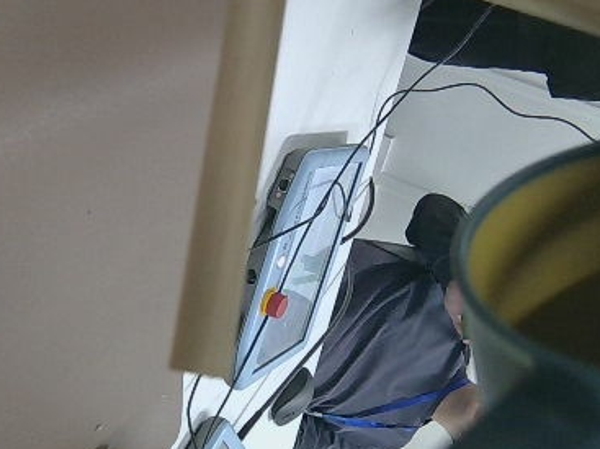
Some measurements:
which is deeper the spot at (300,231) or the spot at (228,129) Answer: spot at (300,231)
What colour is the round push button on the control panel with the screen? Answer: Red, with a yellow base
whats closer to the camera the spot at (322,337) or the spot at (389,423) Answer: spot at (322,337)
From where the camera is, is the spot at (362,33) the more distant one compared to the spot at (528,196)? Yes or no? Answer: yes
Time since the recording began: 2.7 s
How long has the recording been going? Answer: 2.7 seconds
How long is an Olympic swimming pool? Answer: An Olympic swimming pool is 50 metres long.
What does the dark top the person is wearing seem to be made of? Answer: Fabric
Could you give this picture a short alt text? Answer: A tilted view of a control panel with a screen on a white surface, with a person in dark clothing nearby.
